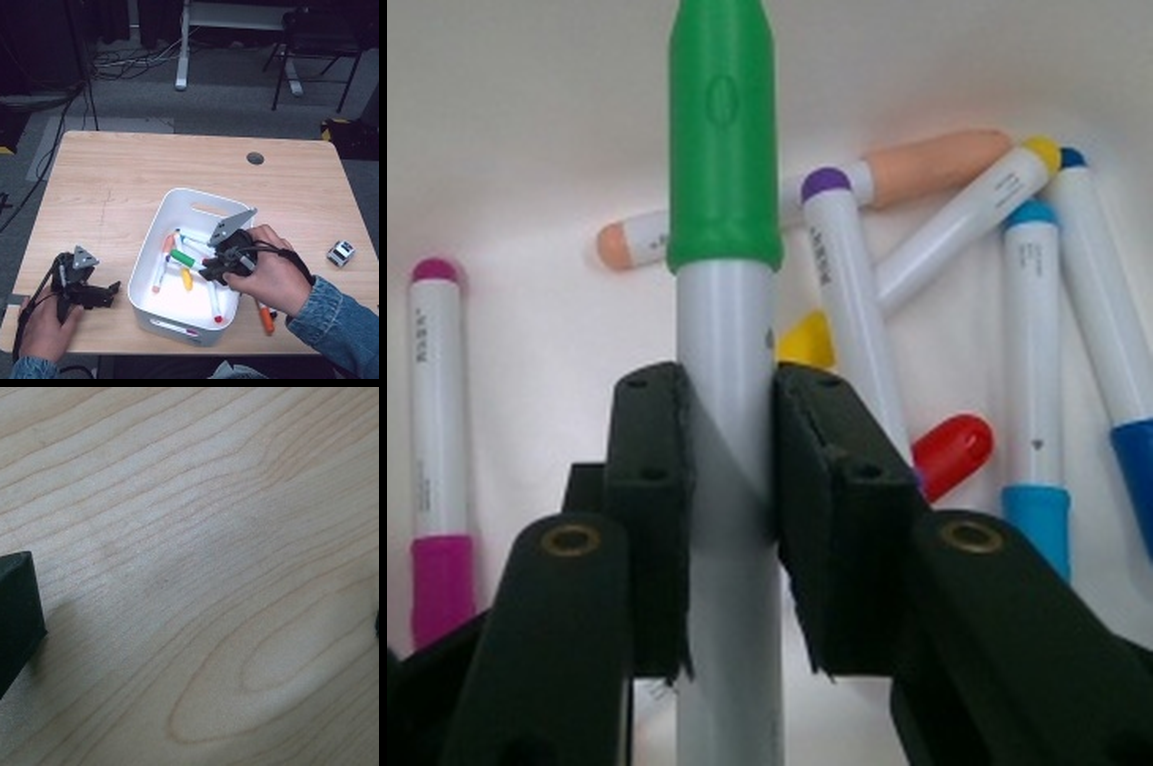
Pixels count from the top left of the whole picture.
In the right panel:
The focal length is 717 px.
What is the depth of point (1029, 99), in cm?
21.6
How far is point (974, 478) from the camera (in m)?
0.207
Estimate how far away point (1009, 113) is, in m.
0.222
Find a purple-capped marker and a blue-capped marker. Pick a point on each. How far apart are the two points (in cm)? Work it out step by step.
Purple-capped marker: pixel (434, 455), depth: about 21.3 cm
Blue-capped marker: pixel (1131, 386), depth: about 20.1 cm
Difference across the image: about 20.2 cm
Depth difference = 21.3 - 20.1 = 1.2 cm
Straight-line distance = sqrt(difference across the image^2 + depth difference^2) = sqrt(20.2^2 + 1.2^2) = 20.2 cm
